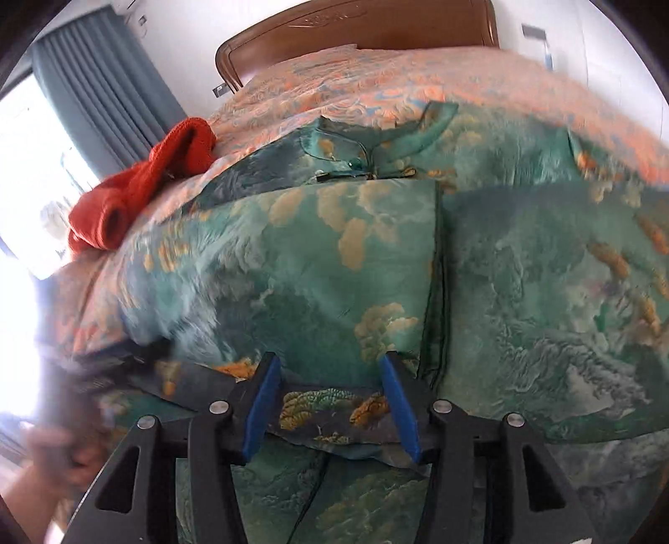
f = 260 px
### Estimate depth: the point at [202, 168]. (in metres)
0.497 metres.

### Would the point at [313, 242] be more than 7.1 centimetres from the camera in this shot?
Yes.

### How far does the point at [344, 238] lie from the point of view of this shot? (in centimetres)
12.9 centimetres.

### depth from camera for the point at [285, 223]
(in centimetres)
14.1 centimetres.

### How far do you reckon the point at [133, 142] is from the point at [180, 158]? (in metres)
2.043 metres.

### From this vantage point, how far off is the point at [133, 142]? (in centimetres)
154.7 centimetres.

